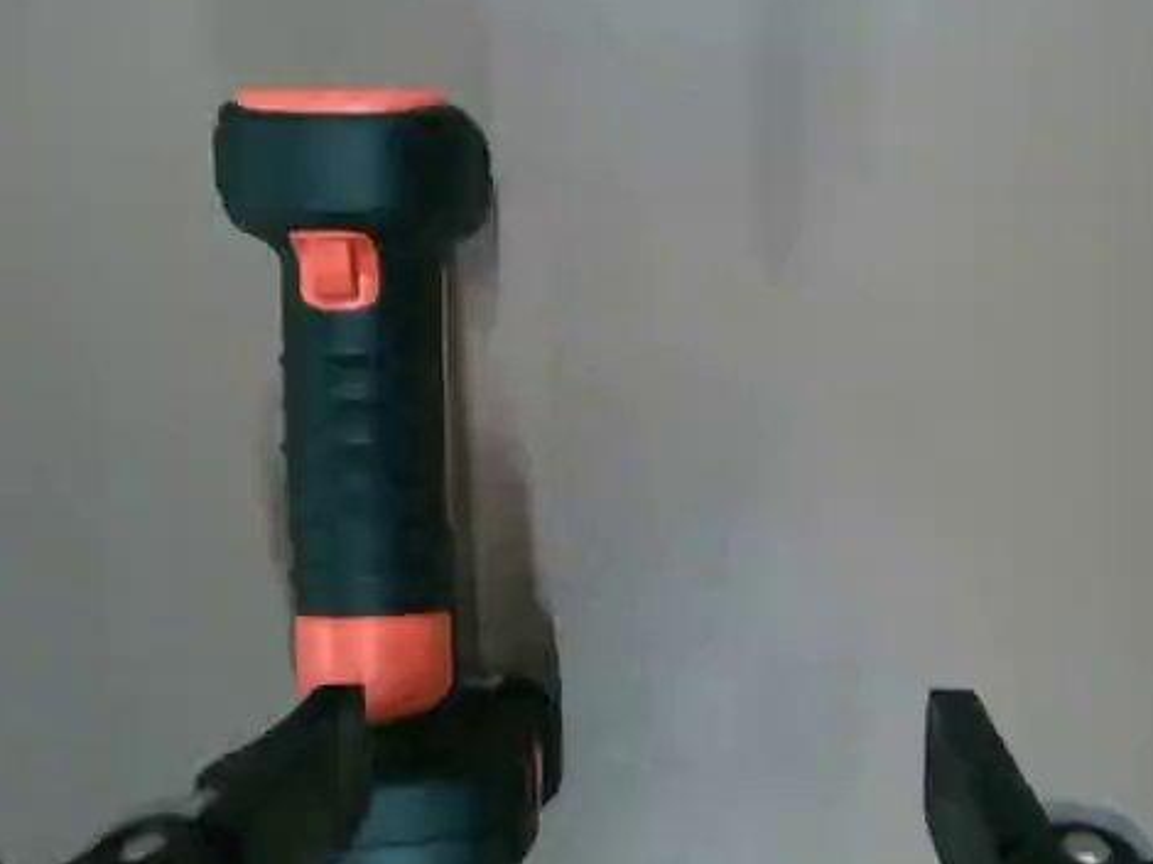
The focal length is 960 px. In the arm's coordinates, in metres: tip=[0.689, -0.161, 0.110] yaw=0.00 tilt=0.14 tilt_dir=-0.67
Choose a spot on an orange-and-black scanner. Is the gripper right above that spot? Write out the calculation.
Orange-and-black scanner: at (364, 185)
Spot straight below the gripper: (637, 503)
Offset right in the image ≈ -0.049 m
Offset up in the image ≈ 0.084 m
Image right, in the arm's axes = (cos(yaw), sin(yaw)) = (cos(0.00), sin(0.00)) = (1.000, 0.000)
Image up, in the arm's axes = (-sin(yaw), cos(yaw)) = (0.000, 1.000)
Move = offset right × image right + offset up × image up = -0.049 × (1.000, 0.000) + 0.084 × (0.000, 1.000) = (-0.049, 0.084) m
Goal = tip + move = (0.689, -0.161) + (-0.049, 0.084) = (0.640, -0.077) m
Distance to move = √((-0.049)² + 0.084²) = 0.097 m
Lined up (within 0.02 m)? 0.097 ≥ 0.02, so no
